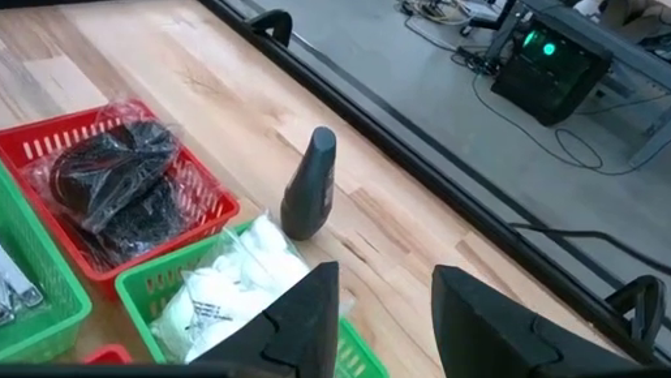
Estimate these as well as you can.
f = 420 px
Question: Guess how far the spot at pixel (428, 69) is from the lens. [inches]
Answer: 109in

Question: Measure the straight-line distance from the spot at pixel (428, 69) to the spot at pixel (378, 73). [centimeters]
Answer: 41cm

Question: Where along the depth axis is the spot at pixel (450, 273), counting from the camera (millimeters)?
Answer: 95mm

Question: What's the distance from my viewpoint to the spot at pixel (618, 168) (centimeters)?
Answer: 255cm

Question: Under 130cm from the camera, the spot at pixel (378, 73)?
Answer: no

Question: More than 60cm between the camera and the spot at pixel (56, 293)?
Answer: no

